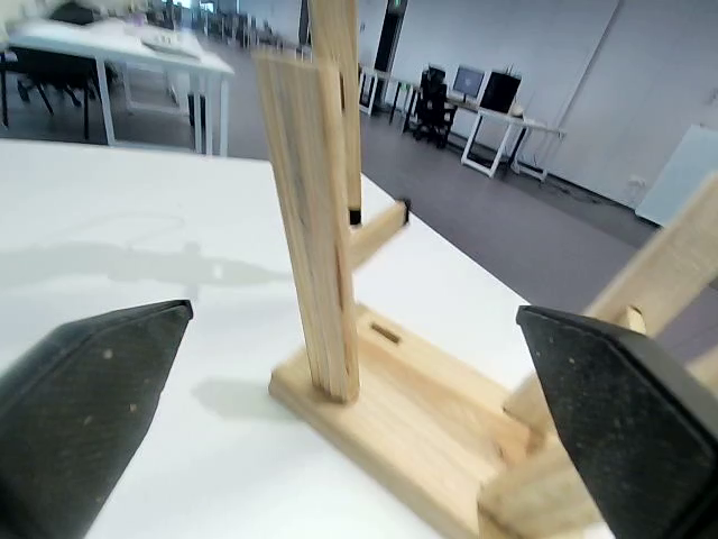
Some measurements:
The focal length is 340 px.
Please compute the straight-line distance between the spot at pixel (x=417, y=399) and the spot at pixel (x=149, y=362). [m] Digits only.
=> 0.244
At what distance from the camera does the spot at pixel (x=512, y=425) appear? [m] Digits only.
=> 0.293
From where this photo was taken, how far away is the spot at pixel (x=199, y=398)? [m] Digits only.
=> 0.259
